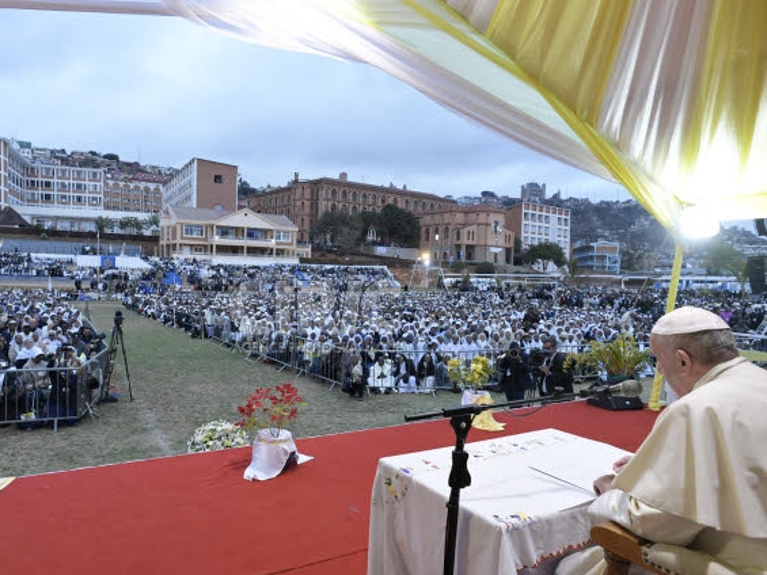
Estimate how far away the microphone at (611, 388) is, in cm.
265.0
